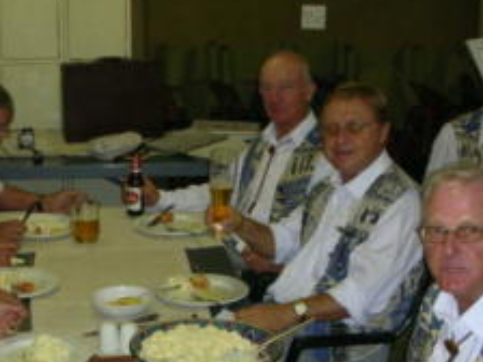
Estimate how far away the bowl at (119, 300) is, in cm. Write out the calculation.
Opposite edges: (92, 303), (152, 303)
True size ≈ 15.8 cm
Size in the image = 152 - 92 = 60 px
Focal length ≈ 1090 px
Depth = focal length * true size / size in the image = 1090 * 15.8 / 60 = 287.0 cm
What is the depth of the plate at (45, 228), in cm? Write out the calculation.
Opposite edges: (24, 227), (71, 227)
True size ≈ 15.3 cm
Size in the image = 71 - 24 = 47 px
Depth = focal length * true size / size in the image = 1090 * 15.3 / 47 = 354.8 cm
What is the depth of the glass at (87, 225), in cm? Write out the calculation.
Opposite edges: (86, 201), (86, 243)
True size ≈ 13.7 cm
Size in the image = 243 - 201 = 42 px
Depth = focal length * true size / size in the image = 1090 * 13.7 / 42 = 355.5 cm
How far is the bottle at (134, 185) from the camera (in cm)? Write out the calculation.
Opposite edges: (134, 154), (134, 216)
True size ≈ 21.7 cm
Size in the image = 216 - 154 = 62 px
Depth = focal length * true size / size in the image = 1090 * 21.7 / 62 = 381.5 cm
